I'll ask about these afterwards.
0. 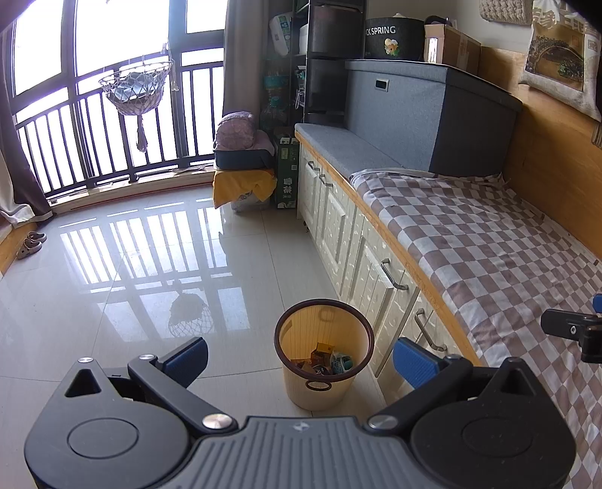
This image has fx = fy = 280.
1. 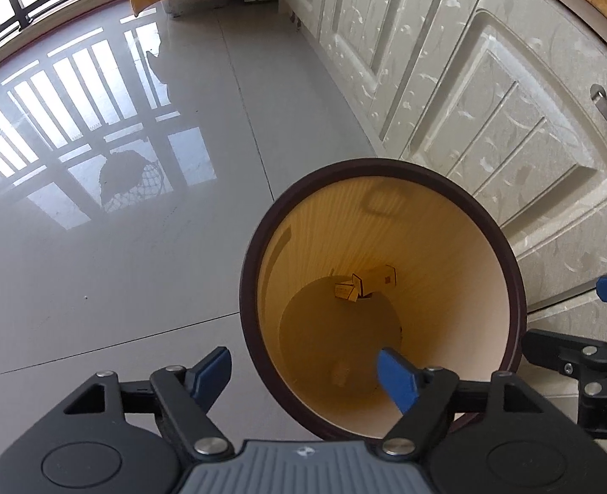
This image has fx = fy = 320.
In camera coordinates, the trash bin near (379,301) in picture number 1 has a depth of 48 cm.
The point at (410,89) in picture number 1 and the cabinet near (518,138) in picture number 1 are 20 cm apart.
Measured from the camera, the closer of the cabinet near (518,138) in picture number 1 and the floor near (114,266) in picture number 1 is the cabinet.
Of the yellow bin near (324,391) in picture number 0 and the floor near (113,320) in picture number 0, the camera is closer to the yellow bin.
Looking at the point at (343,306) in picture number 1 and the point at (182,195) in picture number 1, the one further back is the point at (182,195) in picture number 1.
